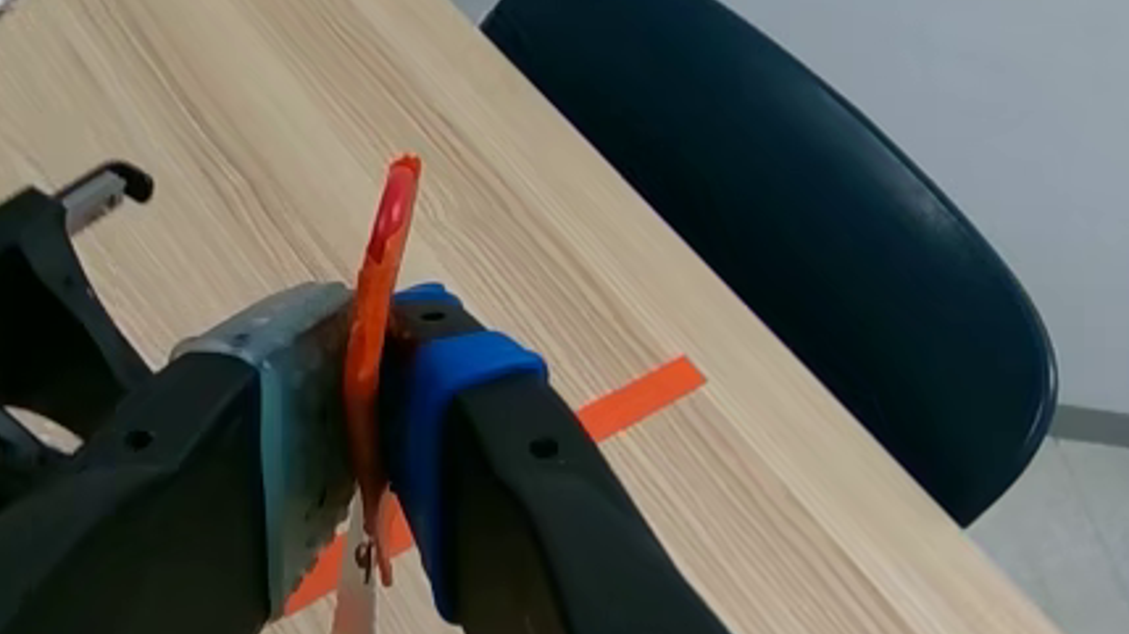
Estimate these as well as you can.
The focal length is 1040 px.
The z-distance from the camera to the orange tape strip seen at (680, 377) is 21.6 inches.
